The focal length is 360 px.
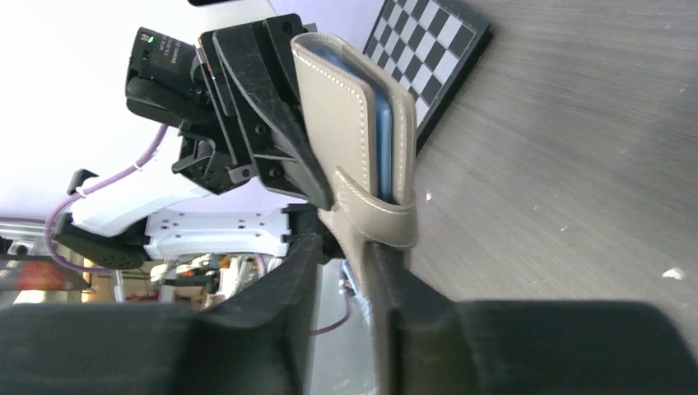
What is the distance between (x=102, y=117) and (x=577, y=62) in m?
0.752

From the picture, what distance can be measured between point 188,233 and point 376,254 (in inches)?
17.61

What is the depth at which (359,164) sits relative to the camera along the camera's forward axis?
0.419 ft

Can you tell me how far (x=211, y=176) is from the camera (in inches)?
13.81

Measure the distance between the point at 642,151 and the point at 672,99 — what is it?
40 mm

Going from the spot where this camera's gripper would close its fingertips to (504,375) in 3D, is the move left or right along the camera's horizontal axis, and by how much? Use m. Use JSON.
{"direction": "right", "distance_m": 0.016}

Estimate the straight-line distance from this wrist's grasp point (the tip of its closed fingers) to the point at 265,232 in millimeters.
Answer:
389

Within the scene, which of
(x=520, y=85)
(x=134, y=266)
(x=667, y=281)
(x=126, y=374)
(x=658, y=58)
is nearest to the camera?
(x=126, y=374)

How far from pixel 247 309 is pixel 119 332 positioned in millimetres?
36

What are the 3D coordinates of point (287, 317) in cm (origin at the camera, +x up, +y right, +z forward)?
(-2.4, -1.3, 7.4)

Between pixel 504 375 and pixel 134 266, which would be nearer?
pixel 504 375

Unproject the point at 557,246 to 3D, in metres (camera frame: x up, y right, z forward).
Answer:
(-0.043, 0.185, 0.316)

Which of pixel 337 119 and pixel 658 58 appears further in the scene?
pixel 658 58

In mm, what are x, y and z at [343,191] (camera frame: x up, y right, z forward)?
(3, -3, 143)

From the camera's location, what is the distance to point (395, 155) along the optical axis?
117mm

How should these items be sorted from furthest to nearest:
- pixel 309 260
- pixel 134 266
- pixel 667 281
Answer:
pixel 134 266 → pixel 667 281 → pixel 309 260

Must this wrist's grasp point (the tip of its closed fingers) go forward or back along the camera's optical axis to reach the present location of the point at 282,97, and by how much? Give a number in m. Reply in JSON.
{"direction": "forward", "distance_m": 0.060}

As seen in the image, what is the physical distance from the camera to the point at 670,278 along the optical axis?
0.790 ft

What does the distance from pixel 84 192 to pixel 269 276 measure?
0.436 meters

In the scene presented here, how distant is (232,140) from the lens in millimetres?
237

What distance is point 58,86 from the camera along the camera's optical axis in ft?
2.009

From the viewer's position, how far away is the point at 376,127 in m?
0.115

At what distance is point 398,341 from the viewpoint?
65mm

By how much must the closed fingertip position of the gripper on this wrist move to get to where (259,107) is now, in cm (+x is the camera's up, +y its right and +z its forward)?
(6.7, -4.7, 4.7)

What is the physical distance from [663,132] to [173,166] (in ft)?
1.373

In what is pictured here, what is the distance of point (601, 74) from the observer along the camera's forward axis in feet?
0.992

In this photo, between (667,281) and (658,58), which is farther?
(658,58)
